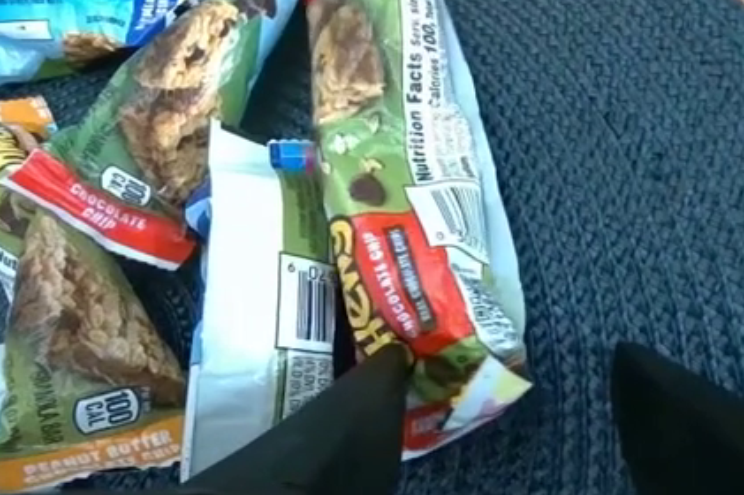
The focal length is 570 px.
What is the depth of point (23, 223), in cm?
13.6
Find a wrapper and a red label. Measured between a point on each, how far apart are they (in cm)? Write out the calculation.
Wrapper: at (421, 243), depth: about 10.5 cm
Red label: at (142, 234), depth: about 13.7 cm
Difference in the image plane: about 6.9 cm
Depth difference = 13.7 - 10.5 = 3.2 cm
Distance = sqrt(difference in the image plane^2 + depth difference^2) = sqrt(6.9^2 + 3.2^2) = 7.6 cm
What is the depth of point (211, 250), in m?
0.109
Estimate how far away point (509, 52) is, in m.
0.138
